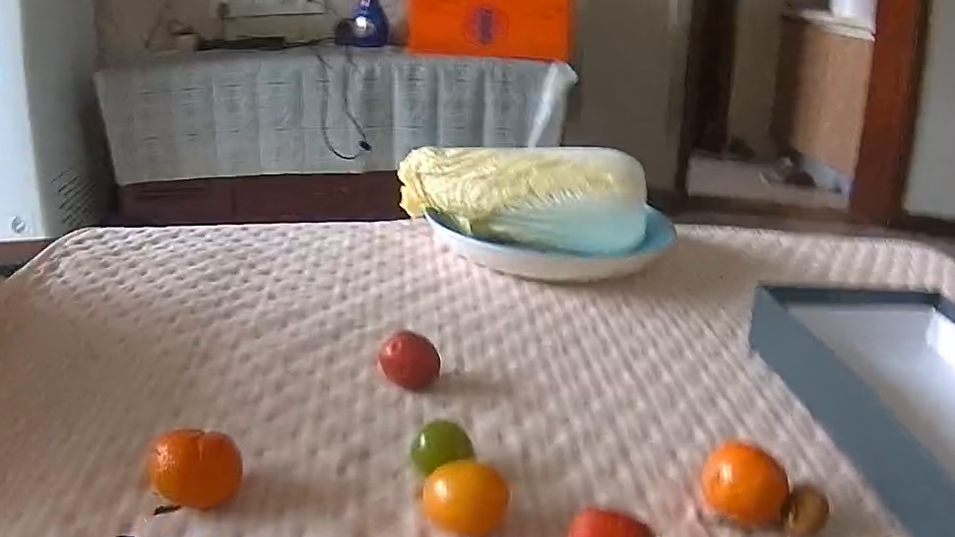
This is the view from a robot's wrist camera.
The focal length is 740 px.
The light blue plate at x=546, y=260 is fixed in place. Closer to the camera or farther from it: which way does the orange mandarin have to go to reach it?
farther
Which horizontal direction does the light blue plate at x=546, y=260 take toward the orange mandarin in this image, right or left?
left
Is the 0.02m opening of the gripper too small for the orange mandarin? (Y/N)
Y
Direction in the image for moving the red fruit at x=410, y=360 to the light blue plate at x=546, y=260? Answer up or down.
up
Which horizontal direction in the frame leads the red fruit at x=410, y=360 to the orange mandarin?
left
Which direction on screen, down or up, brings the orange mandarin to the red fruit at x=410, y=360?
up
